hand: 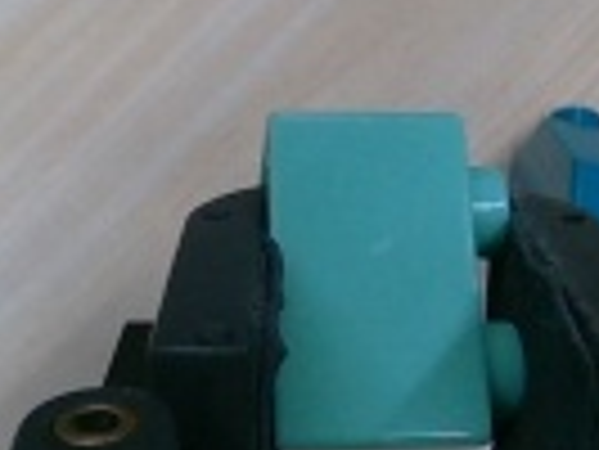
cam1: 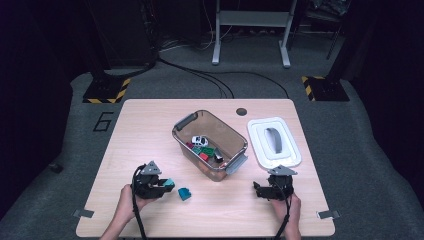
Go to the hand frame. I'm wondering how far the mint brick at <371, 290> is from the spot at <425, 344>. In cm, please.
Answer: 0.7 cm
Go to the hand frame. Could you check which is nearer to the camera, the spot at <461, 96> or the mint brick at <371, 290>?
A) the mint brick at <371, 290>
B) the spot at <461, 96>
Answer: A) the mint brick at <371, 290>
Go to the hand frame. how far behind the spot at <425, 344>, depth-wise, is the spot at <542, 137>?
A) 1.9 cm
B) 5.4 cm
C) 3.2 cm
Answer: B) 5.4 cm
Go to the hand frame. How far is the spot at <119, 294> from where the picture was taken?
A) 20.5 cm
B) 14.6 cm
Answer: B) 14.6 cm
